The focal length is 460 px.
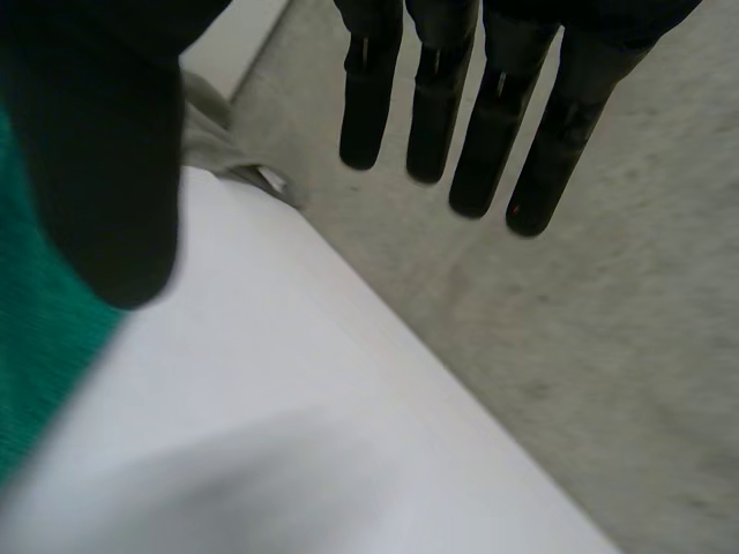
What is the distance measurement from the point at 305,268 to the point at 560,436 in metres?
0.401

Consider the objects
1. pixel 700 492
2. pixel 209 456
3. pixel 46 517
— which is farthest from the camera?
pixel 700 492

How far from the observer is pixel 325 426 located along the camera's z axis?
1.218ft

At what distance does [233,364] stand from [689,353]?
1.663 feet

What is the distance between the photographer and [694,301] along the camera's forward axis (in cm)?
52.3

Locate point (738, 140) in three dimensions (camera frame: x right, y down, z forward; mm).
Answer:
(423, -151, 511)

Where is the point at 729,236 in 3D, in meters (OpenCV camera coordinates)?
(0.412, -0.042, 0.510)

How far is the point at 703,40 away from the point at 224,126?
78.4cm

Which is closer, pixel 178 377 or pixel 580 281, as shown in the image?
pixel 178 377

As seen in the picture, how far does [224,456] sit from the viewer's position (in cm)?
28.4

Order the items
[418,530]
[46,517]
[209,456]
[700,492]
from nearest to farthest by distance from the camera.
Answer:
[46,517] < [209,456] < [418,530] < [700,492]

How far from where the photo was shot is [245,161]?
2.380 feet

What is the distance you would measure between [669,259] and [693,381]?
144mm

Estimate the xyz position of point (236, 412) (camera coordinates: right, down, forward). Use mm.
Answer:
(-91, 98, 320)

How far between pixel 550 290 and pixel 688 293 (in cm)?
15.3

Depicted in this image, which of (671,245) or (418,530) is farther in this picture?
(671,245)

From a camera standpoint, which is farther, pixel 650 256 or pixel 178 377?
pixel 650 256

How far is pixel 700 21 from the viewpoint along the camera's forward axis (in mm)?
536

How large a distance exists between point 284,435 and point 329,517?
6.5 centimetres

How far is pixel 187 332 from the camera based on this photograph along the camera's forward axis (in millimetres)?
355

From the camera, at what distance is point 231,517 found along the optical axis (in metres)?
0.253

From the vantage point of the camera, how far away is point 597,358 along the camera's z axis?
1.869ft

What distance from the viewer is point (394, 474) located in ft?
1.236
